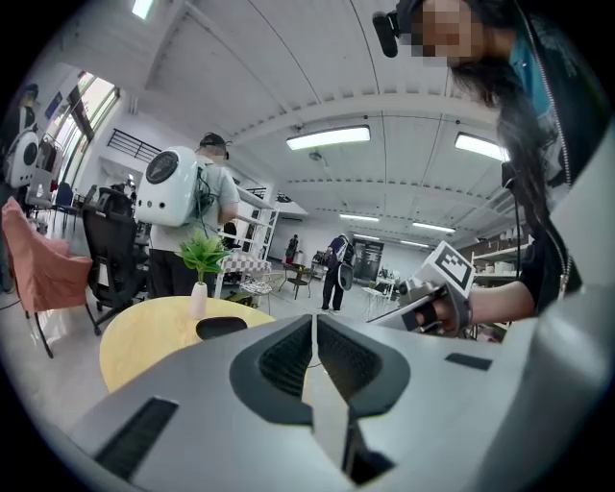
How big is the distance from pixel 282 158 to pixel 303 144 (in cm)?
120.3

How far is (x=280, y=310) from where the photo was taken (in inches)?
92.53

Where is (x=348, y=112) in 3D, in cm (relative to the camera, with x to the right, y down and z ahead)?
(45.5, -158.0, 133.8)

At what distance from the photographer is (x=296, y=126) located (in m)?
1.881

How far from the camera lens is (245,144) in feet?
8.227

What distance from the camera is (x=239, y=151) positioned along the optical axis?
8.581 feet

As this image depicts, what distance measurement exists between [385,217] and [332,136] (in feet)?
12.298

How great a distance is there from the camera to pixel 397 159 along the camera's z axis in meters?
2.050

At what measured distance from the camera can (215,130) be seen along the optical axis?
2.086 m

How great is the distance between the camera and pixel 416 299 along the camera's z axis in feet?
0.537

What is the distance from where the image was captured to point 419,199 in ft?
9.640

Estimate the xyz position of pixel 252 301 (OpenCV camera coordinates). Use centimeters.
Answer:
(-92.5, 89.4, 216.0)

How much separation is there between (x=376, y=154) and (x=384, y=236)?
3.872 meters

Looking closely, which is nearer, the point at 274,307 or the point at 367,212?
the point at 274,307

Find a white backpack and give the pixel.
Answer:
[177, 187]

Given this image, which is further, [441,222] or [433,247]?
[433,247]

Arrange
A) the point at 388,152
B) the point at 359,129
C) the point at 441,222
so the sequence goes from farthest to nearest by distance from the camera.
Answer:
1. the point at 441,222
2. the point at 388,152
3. the point at 359,129

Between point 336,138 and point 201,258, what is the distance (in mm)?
1986
